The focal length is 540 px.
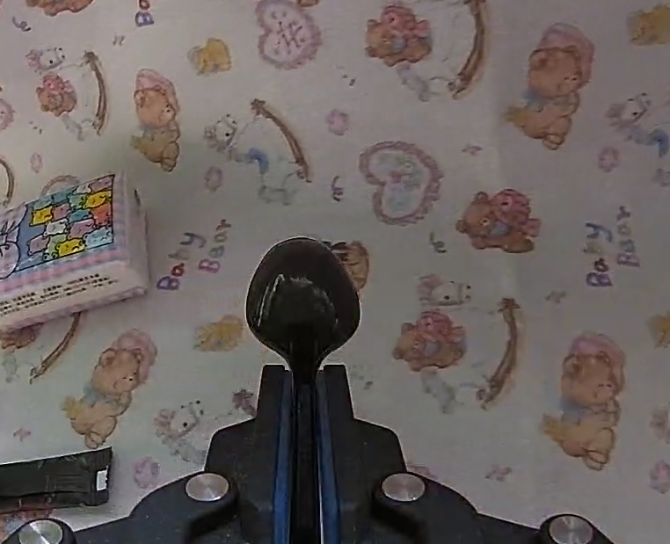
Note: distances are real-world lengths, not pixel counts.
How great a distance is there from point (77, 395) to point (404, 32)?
17.9 centimetres

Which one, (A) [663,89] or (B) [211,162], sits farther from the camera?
(B) [211,162]

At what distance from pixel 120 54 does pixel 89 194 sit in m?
0.065

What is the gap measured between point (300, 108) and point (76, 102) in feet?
0.382

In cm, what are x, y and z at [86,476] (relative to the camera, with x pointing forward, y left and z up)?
(16.0, 8.3, -7.1)

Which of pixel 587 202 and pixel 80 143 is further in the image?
pixel 80 143

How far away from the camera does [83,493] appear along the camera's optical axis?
15.7cm

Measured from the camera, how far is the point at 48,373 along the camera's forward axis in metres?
0.191

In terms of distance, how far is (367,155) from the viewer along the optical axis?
0.704ft

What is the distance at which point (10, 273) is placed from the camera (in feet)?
0.610

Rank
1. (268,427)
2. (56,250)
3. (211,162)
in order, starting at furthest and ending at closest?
(211,162), (56,250), (268,427)

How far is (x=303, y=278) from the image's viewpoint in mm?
138

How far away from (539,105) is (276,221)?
0.380ft

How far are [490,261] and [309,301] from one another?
92 mm

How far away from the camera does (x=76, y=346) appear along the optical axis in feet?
0.649

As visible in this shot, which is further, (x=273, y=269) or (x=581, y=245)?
(x=581, y=245)

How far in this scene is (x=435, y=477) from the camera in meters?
0.155

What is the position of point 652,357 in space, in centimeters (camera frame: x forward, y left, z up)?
(16.8, -11.4, -3.2)

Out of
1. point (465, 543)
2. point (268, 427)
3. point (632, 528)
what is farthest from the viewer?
point (632, 528)

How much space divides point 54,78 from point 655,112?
0.871 ft

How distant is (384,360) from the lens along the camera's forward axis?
182 mm

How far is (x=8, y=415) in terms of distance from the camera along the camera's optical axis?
18.1cm

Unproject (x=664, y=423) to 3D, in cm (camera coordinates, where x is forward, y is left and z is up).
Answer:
(15.3, -11.1, -5.2)
